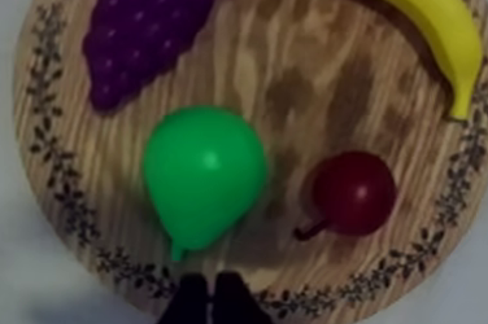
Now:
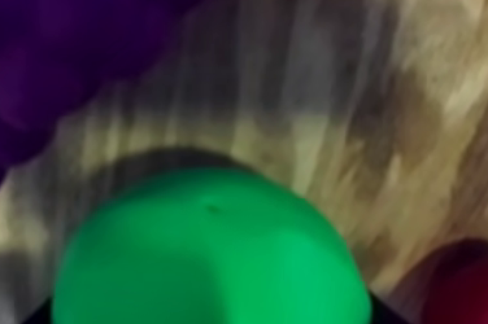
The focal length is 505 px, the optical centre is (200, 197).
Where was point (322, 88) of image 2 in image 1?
[251, 78]
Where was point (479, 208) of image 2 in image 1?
[346, 137]
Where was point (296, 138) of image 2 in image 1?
[241, 101]
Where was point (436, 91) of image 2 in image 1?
[308, 76]
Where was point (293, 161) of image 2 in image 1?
[241, 111]
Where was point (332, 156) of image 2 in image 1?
[259, 109]
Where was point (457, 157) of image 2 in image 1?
[325, 109]
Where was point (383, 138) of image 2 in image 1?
[283, 100]
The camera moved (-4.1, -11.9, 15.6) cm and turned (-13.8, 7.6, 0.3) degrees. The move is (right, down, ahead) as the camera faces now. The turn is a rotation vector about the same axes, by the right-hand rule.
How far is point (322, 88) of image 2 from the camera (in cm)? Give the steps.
In image 1: (251, 78)
Lens distortion: too large to triangulate
Estimated depth ≈ 13.2 cm
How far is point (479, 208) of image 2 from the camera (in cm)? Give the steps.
In image 1: (346, 137)
Lens distortion: too large to triangulate
Estimated depth ≈ 15.0 cm
